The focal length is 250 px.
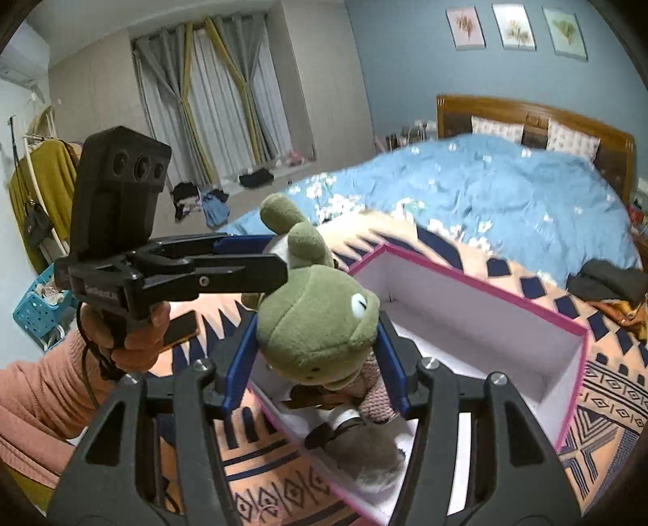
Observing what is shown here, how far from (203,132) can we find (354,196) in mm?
1848

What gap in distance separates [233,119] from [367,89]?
60.87 inches

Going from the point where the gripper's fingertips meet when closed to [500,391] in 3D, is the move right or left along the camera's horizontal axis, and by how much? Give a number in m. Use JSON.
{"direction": "right", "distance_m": 0.060}

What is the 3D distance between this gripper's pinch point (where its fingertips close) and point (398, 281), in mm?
244

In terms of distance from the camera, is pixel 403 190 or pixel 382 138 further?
pixel 382 138

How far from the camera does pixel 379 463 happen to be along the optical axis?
5.73 inches

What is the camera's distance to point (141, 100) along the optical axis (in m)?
1.326

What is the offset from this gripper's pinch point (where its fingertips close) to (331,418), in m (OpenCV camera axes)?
(0.016, 0.121, 0.071)

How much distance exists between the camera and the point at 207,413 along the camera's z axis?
0.060 m

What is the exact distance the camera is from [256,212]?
44.33 inches

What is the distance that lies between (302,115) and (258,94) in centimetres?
55.1

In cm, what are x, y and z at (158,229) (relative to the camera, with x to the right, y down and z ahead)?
(-133.7, -21.3, 183.3)

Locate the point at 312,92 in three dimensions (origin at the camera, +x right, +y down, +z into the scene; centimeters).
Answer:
(-2.0, -160.0, 210.2)

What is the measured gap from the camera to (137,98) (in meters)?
1.296

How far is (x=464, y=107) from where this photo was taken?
1.518m

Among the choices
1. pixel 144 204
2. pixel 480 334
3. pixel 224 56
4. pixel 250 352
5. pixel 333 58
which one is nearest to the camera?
pixel 250 352

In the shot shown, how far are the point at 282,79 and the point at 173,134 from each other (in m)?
1.252

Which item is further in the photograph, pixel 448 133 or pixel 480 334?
pixel 448 133

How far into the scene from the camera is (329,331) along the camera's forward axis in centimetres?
9.7

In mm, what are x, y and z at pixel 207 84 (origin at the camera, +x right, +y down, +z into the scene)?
(-1053, -1680, 1878)

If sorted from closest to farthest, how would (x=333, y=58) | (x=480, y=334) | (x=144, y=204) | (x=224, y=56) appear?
(x=144, y=204) → (x=480, y=334) → (x=224, y=56) → (x=333, y=58)

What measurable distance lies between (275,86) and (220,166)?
1.068 m

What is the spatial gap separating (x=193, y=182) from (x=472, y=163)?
7.589ft

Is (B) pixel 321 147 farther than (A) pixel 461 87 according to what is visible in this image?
Yes

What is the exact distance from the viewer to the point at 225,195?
6.883 ft

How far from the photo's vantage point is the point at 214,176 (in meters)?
2.259

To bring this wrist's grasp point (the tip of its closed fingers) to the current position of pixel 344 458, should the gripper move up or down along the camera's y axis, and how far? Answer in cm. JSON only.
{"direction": "down", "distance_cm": 14.2}
